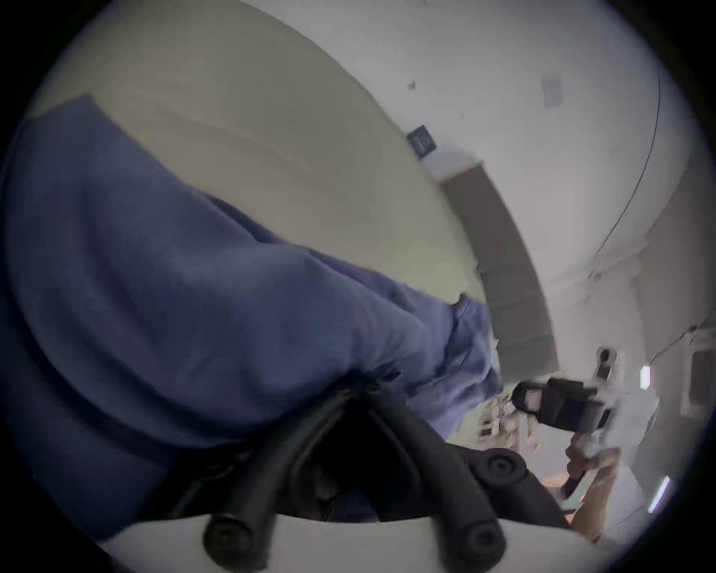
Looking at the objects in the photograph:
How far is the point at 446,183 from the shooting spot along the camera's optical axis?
106.8 centimetres

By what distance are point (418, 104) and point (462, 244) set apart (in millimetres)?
707

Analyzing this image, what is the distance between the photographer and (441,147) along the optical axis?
96.4cm

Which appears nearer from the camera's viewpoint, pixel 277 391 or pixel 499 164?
pixel 277 391

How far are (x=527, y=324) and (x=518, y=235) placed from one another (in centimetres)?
40.9

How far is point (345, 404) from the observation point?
8.4cm

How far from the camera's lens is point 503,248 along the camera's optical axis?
0.811 meters

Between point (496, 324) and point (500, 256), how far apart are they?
1.015ft

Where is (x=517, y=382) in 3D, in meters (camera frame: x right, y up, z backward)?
(0.645, -0.387, -0.641)

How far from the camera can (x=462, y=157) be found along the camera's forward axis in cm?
102.1

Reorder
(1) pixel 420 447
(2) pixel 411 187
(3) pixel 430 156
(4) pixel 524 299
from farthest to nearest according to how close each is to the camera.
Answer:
(3) pixel 430 156, (4) pixel 524 299, (2) pixel 411 187, (1) pixel 420 447

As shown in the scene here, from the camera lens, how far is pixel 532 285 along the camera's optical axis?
0.702 meters

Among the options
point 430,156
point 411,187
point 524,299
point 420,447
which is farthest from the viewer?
point 430,156

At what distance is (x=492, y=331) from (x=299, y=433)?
0.909 m

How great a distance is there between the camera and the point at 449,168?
1.101 metres

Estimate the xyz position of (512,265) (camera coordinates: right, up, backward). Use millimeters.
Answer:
(681, 97, -770)

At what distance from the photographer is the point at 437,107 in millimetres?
734

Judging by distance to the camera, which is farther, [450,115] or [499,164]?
[499,164]

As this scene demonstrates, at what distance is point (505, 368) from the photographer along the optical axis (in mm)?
682

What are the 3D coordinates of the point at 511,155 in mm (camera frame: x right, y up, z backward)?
(985, 850, -950)

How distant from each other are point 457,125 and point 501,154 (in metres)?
0.399

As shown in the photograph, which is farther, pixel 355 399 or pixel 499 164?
pixel 499 164

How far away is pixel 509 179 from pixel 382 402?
5.687 ft
